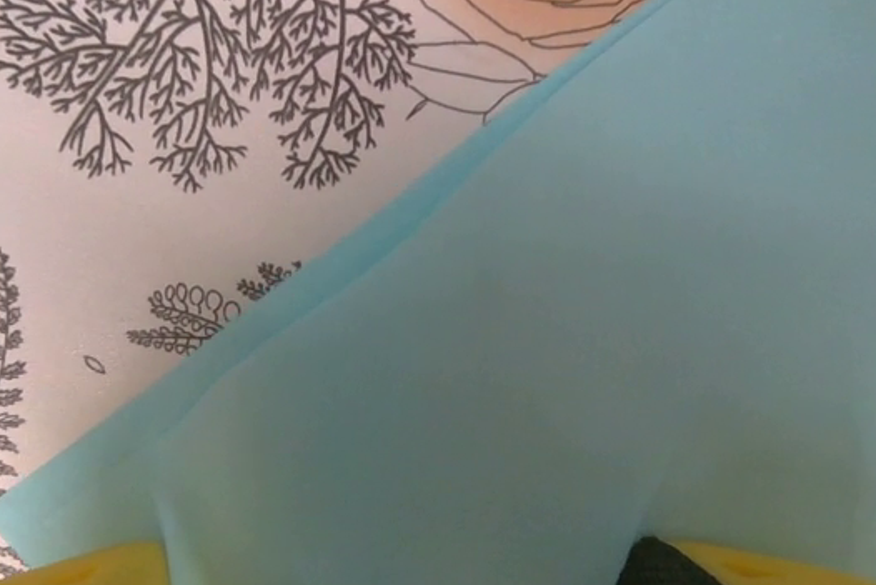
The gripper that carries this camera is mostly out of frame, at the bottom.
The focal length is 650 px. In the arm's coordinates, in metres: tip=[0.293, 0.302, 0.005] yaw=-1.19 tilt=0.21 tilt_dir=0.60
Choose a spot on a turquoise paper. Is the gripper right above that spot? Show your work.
Turquoise paper: at (640, 315)
Spot straight below the gripper: (411, 567)
Gap right in the picture ≈ 0.029 m
Gap up in the picture ≈ 0.038 m
Picture right, in the arm's axes = (cos(yaw), sin(yaw)) = (cos(-1.19), sin(-1.19)) = (0.372, -0.928)
Picture up, in the arm's axes = (-sin(yaw), cos(yaw)) = (0.928, 0.372)
Move = gap right · picture right + gap up · picture up = 0.029 · (0.372, -0.928) + 0.038 · (0.928, 0.372) = (0.046, -0.013) m
Target = tip + move = (0.293, 0.302) + (0.046, -0.013) = (0.339, 0.289) m
Length of the move = √(0.046² + (-0.013)²) = 0.048 m
Lined up (within 0.02 m)? 0.048 ≥ 0.02, so no
